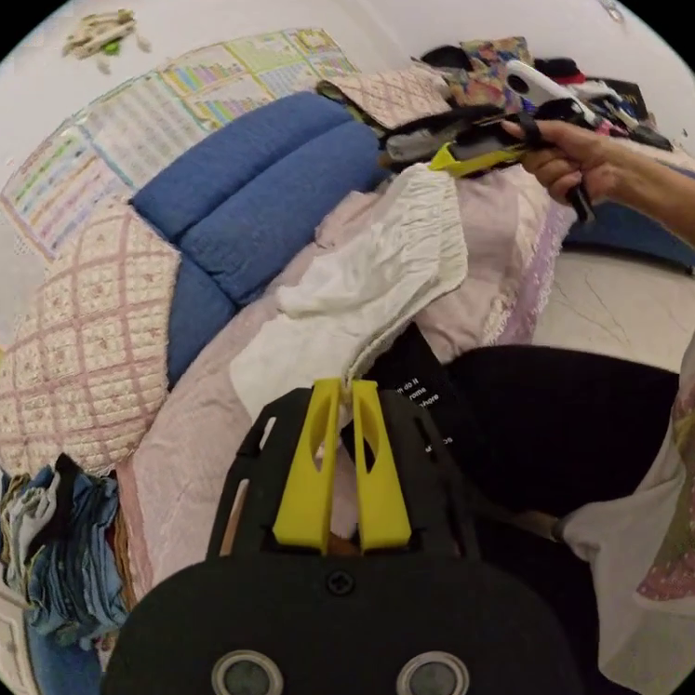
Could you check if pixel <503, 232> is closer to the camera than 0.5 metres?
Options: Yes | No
No
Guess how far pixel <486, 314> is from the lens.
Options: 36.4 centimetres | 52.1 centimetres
52.1 centimetres
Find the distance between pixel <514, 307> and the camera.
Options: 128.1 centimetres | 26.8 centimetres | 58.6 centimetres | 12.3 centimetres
58.6 centimetres
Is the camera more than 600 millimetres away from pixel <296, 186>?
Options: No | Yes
Yes
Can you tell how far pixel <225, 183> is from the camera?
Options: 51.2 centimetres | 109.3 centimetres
109.3 centimetres
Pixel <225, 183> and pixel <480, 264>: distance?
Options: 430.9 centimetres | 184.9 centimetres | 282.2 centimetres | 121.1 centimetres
121.1 centimetres
